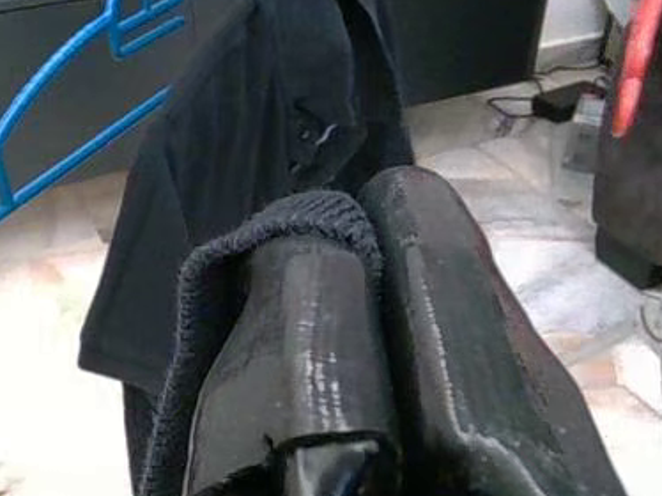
> Estimate the camera's range to the spot at x=4, y=286.
[1] 99.2 inches
[2] 51.9 inches
2
> Estimate the camera's range to the spot at x=585, y=342.
[1] 122.0 inches
[2] 30.0 inches
[3] 47.8 inches
[4] 76.4 inches
3
> Estimate the camera's range to the spot at x=119, y=348.
[1] 10.1 inches
[2] 5.7 inches
[3] 18.1 inches
3
